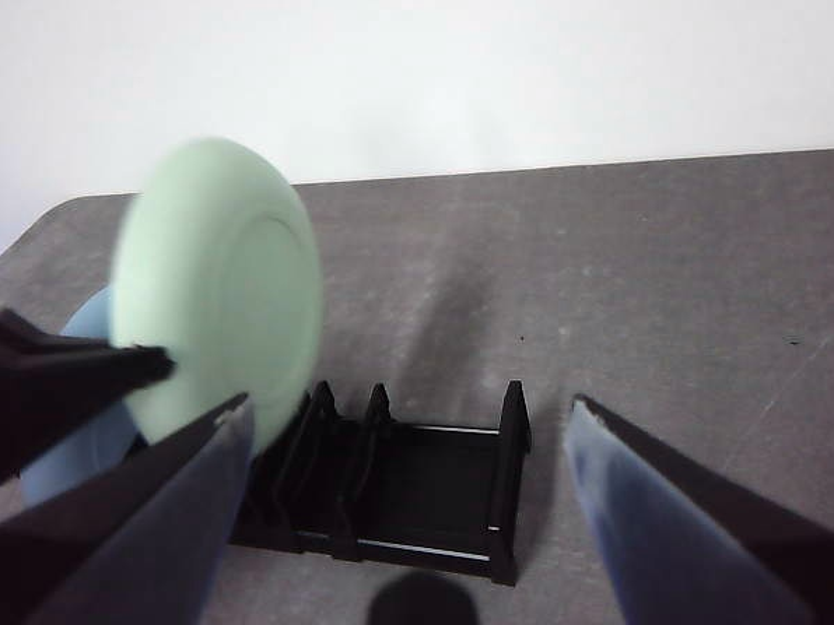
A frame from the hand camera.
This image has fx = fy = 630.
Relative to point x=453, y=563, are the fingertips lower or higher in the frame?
Higher.
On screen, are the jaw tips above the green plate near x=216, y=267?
No.
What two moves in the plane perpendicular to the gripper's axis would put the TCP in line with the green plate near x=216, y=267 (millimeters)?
106 millimeters left, 42 millimeters down.
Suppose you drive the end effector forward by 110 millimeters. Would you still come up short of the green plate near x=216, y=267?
Yes.
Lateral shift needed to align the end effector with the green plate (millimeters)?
106 millimeters left.
